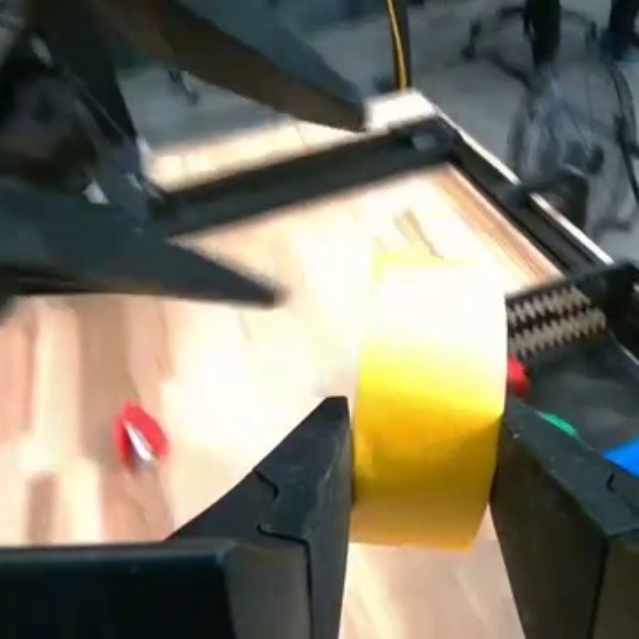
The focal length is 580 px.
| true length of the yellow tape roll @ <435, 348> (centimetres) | 5.0 |
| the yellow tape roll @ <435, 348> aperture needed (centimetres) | 2.3 |
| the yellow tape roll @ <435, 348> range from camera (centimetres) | 9.3 |
